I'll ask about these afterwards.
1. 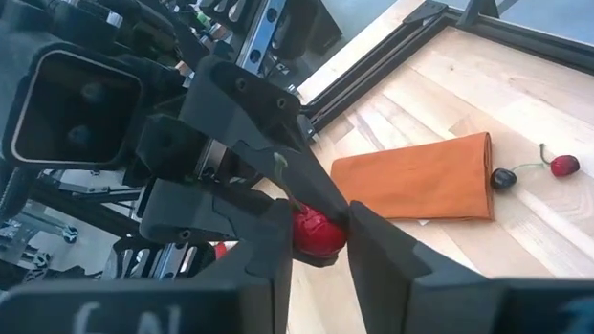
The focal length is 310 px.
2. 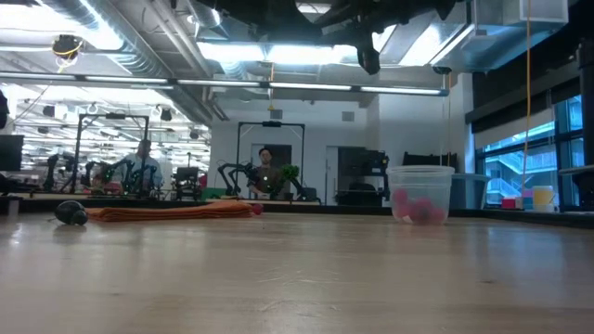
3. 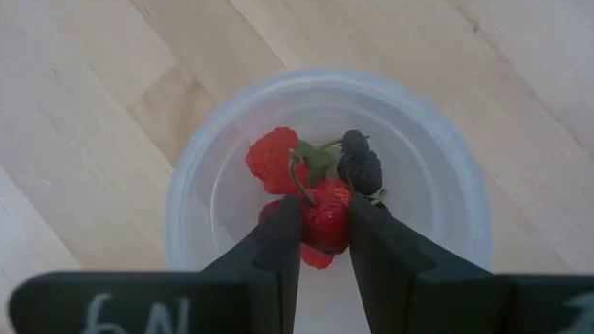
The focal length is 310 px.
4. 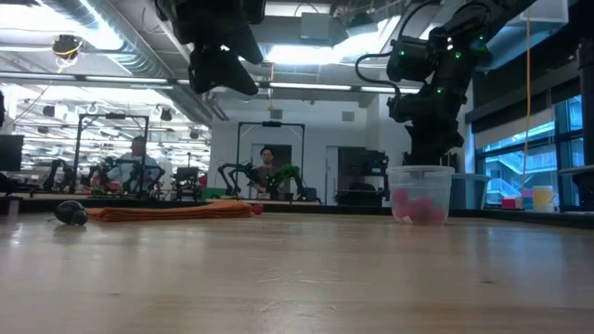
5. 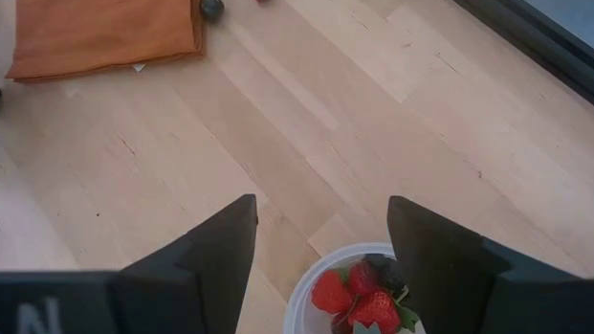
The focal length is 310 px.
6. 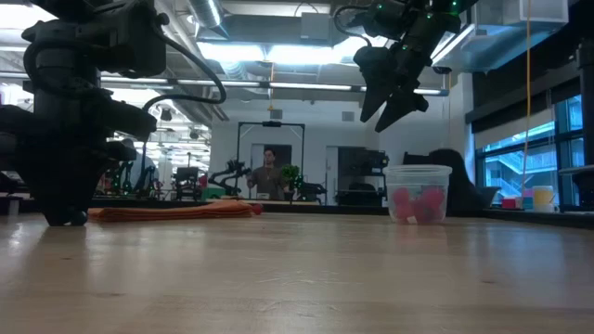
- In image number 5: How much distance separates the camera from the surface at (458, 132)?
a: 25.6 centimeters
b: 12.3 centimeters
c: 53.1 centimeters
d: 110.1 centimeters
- a
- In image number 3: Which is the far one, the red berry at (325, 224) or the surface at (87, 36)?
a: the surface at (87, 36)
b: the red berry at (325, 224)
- a
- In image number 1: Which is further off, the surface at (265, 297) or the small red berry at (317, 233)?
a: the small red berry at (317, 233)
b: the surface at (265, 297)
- a
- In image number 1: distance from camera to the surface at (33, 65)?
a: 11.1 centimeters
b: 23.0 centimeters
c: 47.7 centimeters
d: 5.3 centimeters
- a
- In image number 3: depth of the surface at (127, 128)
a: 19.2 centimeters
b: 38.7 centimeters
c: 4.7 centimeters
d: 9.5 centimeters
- a
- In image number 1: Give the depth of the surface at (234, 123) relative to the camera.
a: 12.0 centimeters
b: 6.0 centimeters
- a
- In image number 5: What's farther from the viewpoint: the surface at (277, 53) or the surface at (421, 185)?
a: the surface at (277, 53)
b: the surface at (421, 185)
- a
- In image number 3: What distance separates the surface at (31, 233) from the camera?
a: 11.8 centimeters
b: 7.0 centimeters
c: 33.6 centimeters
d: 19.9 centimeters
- d
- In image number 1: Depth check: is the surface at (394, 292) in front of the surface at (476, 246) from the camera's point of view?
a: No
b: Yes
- b
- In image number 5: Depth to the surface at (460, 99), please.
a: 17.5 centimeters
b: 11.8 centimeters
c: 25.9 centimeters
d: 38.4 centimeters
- c
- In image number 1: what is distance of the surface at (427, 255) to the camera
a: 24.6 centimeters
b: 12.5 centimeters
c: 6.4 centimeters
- c
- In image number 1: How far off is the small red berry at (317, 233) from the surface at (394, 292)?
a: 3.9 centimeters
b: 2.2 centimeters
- a
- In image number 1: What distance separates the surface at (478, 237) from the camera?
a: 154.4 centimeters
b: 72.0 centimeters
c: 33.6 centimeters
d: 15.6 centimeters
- c
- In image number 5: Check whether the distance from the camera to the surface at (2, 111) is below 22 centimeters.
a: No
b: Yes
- a
